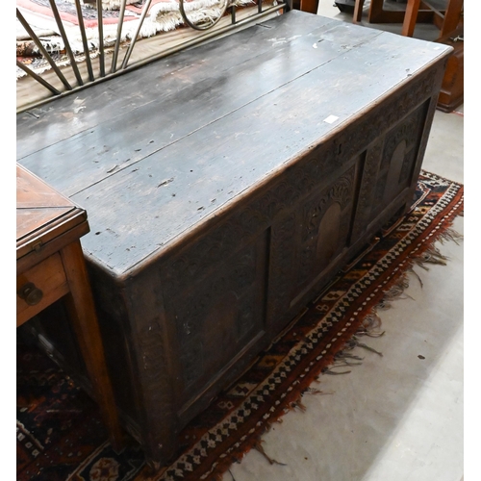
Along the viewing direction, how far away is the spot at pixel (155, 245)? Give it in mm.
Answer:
~1732 millimeters
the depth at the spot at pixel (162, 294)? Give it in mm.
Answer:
~1785 millimeters
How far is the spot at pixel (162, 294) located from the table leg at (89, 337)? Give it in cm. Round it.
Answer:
~20 centimeters
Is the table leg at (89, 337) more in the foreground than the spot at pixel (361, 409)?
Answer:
yes
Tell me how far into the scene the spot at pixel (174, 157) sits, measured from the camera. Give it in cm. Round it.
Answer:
~199 centimeters
